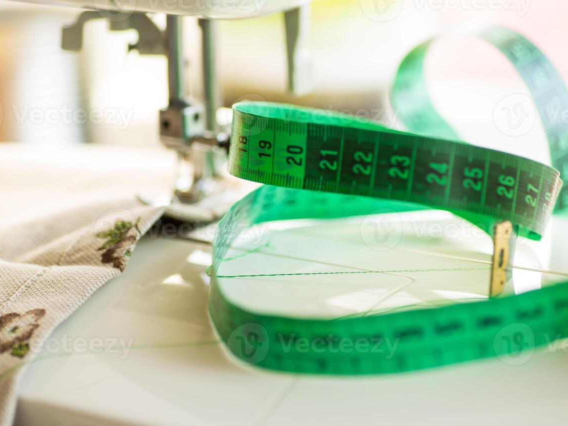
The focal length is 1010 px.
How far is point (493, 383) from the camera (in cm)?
23.0
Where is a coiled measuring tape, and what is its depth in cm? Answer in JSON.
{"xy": [403, 186], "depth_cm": 26.3}
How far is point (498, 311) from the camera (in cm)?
22.8
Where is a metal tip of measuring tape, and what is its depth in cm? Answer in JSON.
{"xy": [500, 257], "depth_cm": 25.5}
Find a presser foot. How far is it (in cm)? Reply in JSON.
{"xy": [197, 201], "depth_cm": 34.3}
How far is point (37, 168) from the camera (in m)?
0.371
